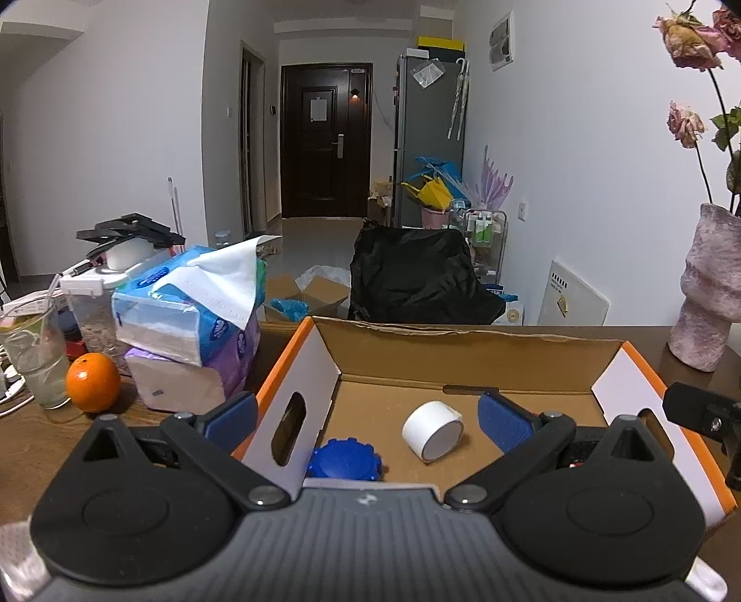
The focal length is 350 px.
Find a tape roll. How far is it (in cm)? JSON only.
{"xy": [433, 429], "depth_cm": 23.4}
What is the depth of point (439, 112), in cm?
243.3
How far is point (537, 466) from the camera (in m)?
0.068
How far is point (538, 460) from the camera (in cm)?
7.0
